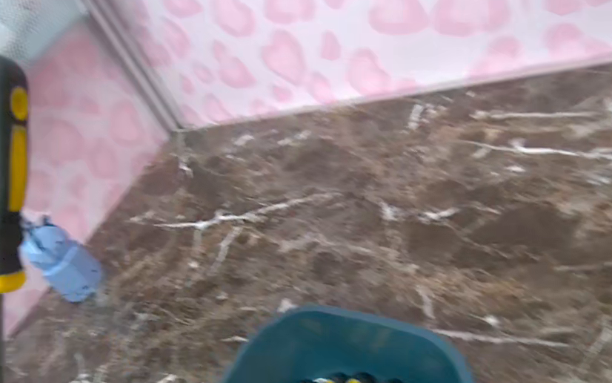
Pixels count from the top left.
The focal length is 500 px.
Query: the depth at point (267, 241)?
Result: That's 21.0 inches.
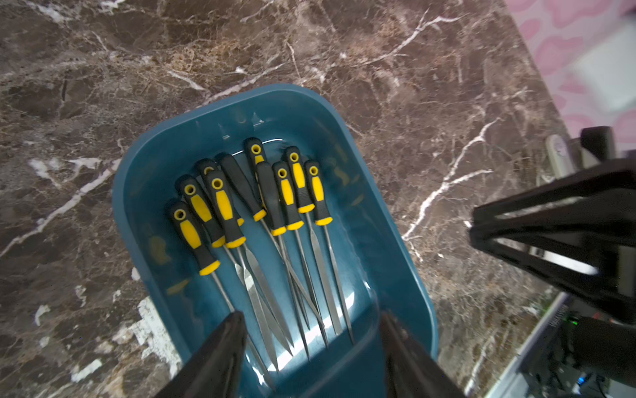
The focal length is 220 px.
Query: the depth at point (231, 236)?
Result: That's 7.3 inches.
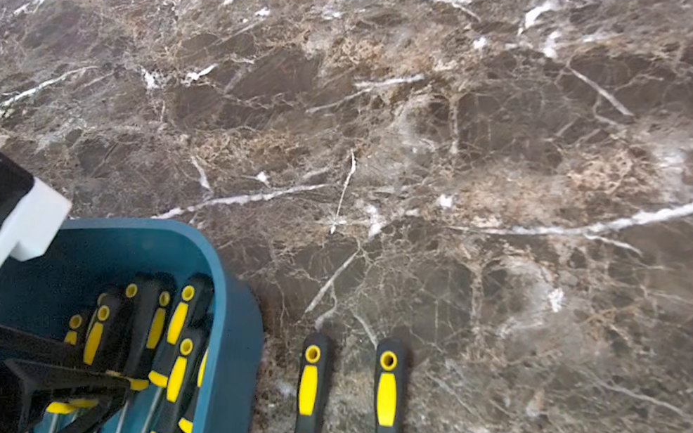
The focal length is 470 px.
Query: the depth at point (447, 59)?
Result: That's 12.3 inches.
